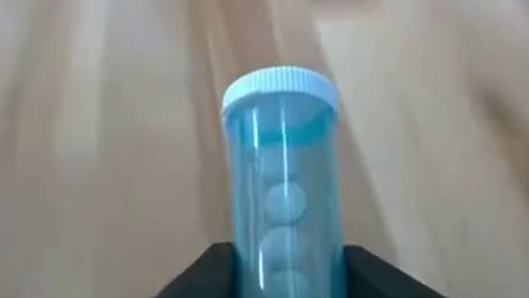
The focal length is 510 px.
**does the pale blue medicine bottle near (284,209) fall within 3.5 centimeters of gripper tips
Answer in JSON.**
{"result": true}

